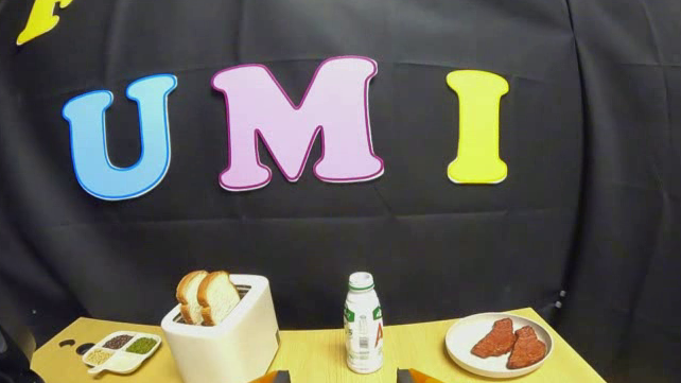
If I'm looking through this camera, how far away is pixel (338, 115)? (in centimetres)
Its depth is about 73.6 cm.

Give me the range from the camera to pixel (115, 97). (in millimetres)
667 mm or so.

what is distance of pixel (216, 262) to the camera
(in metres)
It's roughly 0.737 m from the lens.

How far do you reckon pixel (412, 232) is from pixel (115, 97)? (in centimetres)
Somewhere around 81.5 cm.

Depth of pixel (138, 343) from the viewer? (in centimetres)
About 56.3 cm from the camera.

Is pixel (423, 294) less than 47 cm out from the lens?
No

